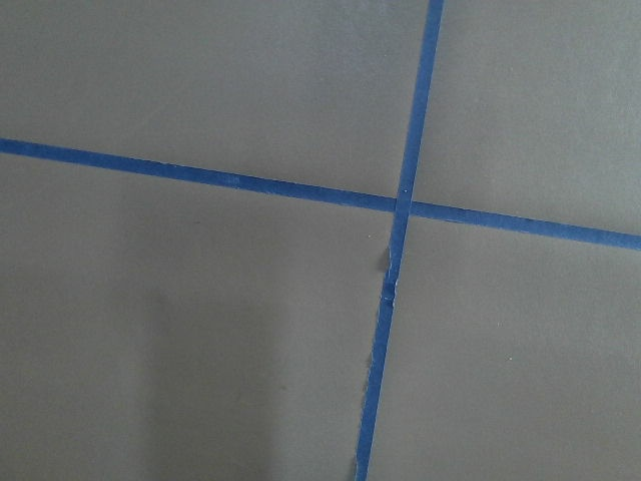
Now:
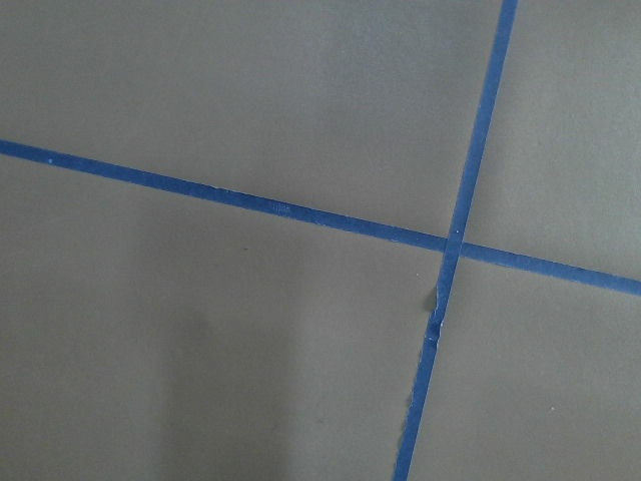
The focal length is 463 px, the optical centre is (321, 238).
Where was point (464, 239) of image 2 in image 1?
[413, 198]
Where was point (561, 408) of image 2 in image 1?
[519, 357]
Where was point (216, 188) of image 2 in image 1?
[166, 164]
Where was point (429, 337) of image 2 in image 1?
[385, 297]
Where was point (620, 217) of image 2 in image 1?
[565, 167]
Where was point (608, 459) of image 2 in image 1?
[569, 405]
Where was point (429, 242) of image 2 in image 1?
[378, 203]
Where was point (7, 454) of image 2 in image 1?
out of view
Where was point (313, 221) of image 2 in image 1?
[264, 191]
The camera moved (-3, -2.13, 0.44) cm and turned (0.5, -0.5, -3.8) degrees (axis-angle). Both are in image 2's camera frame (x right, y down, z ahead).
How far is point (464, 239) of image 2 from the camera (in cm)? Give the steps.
Same point in image 1: (413, 198)
Lens distortion: small
Without the rotation = (413, 198) rotated by (-0.5, 0.5, 3.8) degrees = (419, 208)
Disparity in x = 419 - 464 = -45 px
Pixels from centre = 419 - 321 = 98 px
Depth = (focal length * move right - pixels from centre * move ahead) / disparity = (463 * (-3) - 98 * 0.44) / (-45) = (-1389 - 43.12) / (-45) = -1432.12 / (-45) = 31.8 cm
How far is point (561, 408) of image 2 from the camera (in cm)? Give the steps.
Same point in image 1: (519, 357)
Lens distortion: small
Without the rotation = (519, 357) rotated by (-0.5, 0.5, 3.8) degrees = (516, 375)
Disparity in x = 516 - 561 = -45 px
Pixels from centre = 516 - 321 = 195 px
Depth = (focal length * move right - pixels from centre * move ahead) / disparity = (463 * (-3) - 195 * 0.44) / (-45) = (-1389 - 85.8) / (-45) = -1474.8 / (-45) = 32.8 cm
